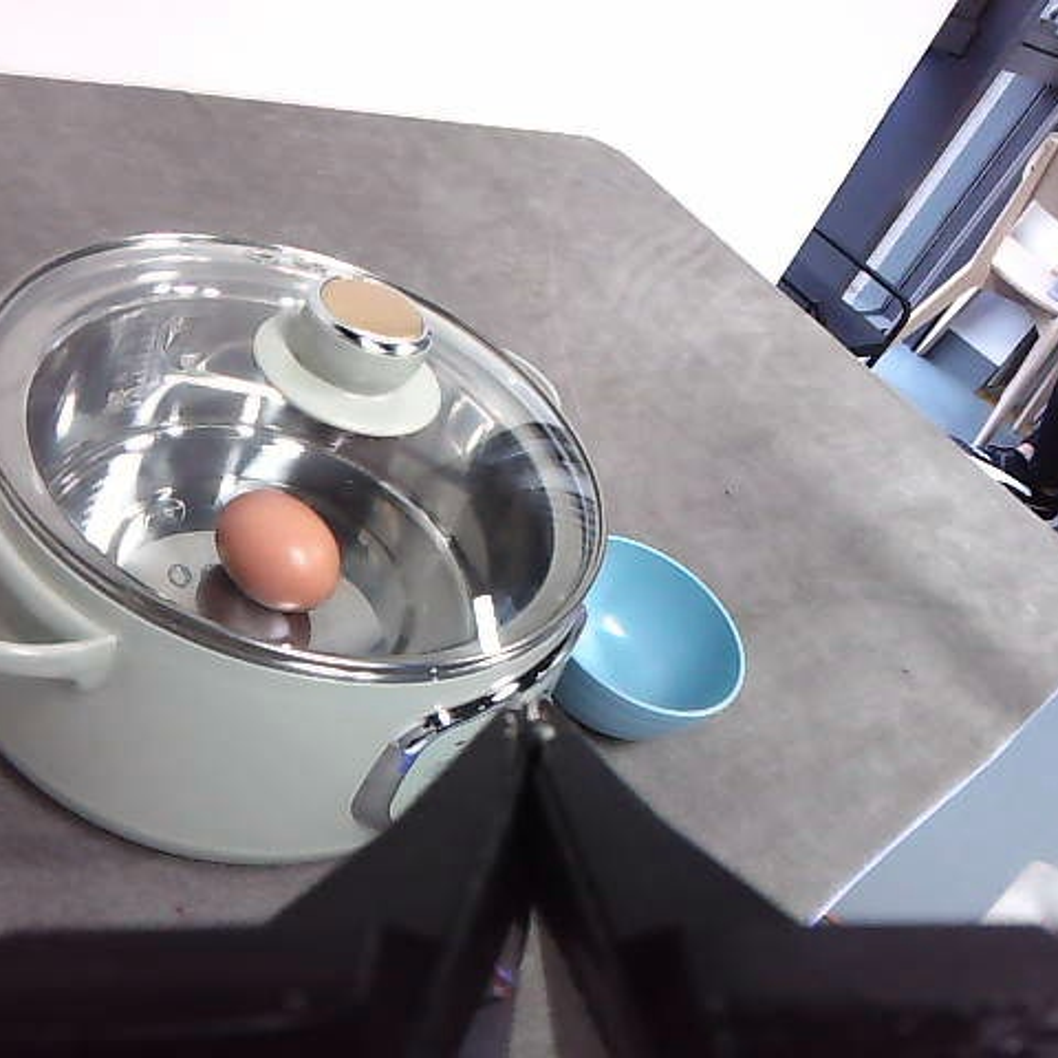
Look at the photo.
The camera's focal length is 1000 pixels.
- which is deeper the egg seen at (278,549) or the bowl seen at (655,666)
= bowl
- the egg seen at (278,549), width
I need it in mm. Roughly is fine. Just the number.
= 47
